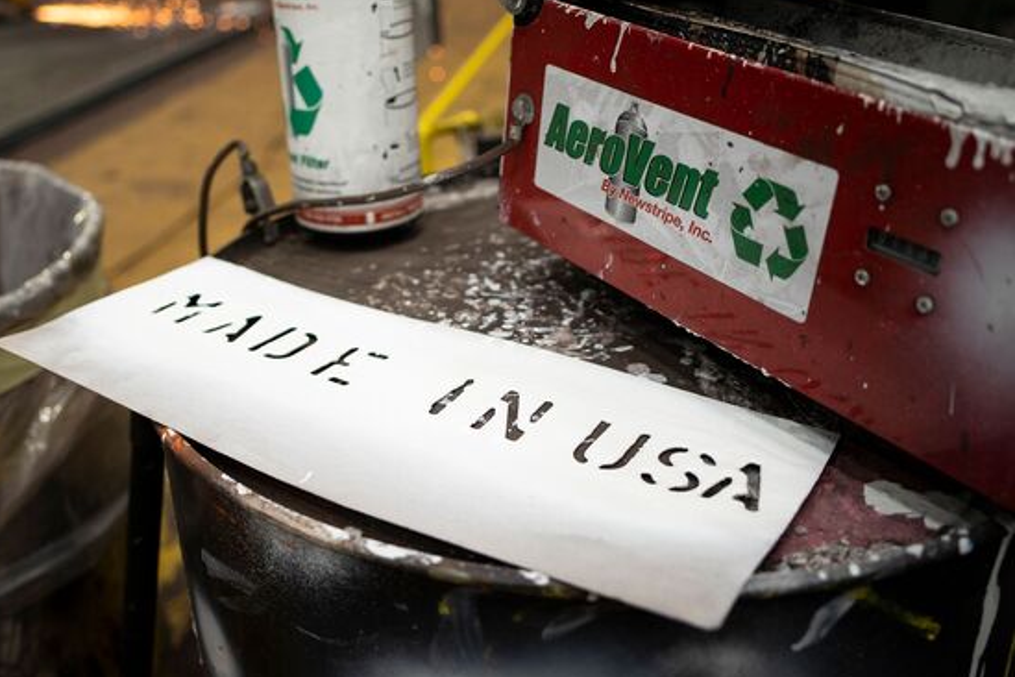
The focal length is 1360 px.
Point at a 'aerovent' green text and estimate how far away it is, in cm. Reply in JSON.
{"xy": [633, 161], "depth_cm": 89.5}
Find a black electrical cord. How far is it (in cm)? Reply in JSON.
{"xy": [280, 211], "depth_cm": 110.4}
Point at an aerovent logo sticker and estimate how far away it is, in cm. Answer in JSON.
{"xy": [686, 189], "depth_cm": 86.0}
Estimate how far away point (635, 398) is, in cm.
87.1
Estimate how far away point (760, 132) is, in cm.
80.5
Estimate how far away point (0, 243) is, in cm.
151.7
